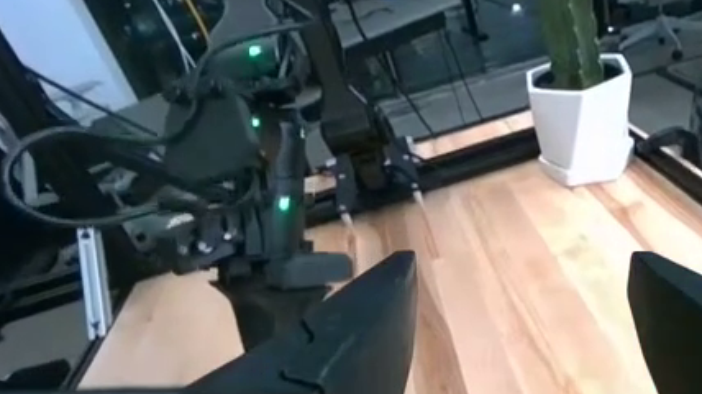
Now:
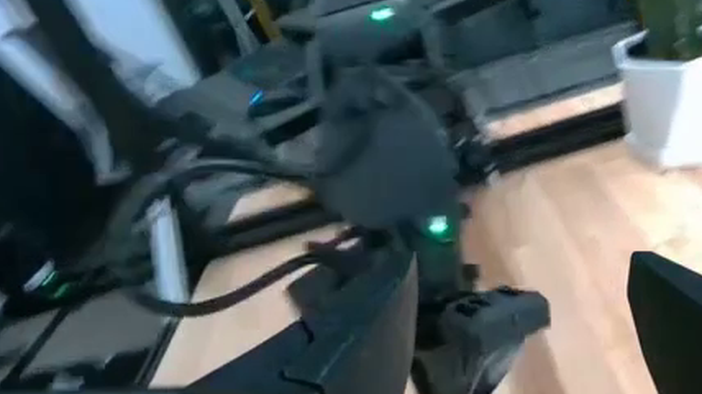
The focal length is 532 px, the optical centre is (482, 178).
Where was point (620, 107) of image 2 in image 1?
[535, 130]
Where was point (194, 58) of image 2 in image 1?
[128, 78]
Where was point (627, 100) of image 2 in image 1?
[536, 124]
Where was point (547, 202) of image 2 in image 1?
[466, 217]
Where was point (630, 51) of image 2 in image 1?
[539, 79]
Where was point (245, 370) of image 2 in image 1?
on the gripper
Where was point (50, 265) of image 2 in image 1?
out of view
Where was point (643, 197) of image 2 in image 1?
[551, 212]
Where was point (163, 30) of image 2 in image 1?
[98, 49]
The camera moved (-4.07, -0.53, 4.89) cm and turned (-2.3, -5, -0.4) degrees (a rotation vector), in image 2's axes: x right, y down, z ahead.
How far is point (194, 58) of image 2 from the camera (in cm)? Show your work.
In image 1: (128, 78)
Lens distortion: small
Corrected for the turn = (128, 78) rotated by (2.3, 5, 0.4) degrees = (190, 59)
Shift in x = 190 - 194 = -4 px, too small to triangulate
Estimated depth ≈ 327.9 cm
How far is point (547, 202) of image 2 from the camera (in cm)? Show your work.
In image 1: (466, 217)
Lens distortion: small
Corrected for the turn = (466, 217) rotated by (2.3, 5, 0.4) degrees = (512, 196)
Shift in x = 512 - 547 = -35 px
Pixels from centre = 512 - 482 = 30 px
Depth = (focal length × move right - pixels from centre × move ahead) / shift = (532 × (-4.07) - 30 × 4.89) / (-35) = (-2165.24 - 146.7) / (-35) = -2311.94 / (-35) = 66.1 cm
